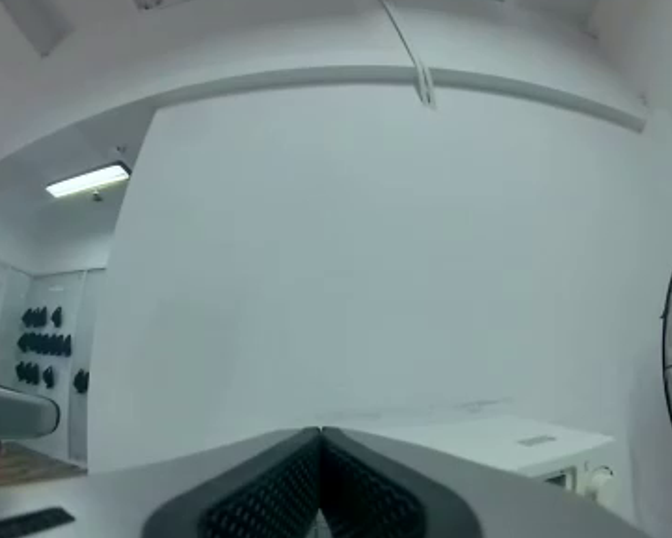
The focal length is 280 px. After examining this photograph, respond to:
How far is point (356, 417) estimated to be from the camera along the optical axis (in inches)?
22.02

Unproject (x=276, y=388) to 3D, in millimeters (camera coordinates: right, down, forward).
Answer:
(-133, 265, 582)

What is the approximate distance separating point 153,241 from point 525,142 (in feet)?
4.044

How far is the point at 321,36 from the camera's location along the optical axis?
0.980 m

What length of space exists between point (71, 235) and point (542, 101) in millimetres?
4551

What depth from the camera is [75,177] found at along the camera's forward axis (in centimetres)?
212.9

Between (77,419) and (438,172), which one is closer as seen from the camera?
(438,172)

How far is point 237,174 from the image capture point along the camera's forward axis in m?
0.790

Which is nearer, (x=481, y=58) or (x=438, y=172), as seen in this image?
(x=438, y=172)

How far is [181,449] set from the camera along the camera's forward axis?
52.2 centimetres

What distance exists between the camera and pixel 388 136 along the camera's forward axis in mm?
832

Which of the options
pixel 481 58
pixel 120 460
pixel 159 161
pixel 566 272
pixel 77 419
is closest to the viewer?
pixel 120 460

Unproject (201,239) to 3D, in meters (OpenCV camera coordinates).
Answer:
(-0.361, -0.085, 0.717)

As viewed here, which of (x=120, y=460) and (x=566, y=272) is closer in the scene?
(x=120, y=460)

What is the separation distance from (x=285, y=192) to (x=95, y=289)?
10.328ft

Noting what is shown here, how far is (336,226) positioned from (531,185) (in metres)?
0.631

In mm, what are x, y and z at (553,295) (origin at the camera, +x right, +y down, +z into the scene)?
(588, 59, 652)

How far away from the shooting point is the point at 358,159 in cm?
80.0

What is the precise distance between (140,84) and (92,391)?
117.8cm

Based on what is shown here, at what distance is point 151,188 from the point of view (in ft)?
2.581

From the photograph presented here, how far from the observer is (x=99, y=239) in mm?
2711

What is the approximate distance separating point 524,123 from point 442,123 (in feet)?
1.115

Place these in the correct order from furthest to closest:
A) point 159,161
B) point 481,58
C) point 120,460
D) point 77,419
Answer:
point 77,419
point 481,58
point 159,161
point 120,460
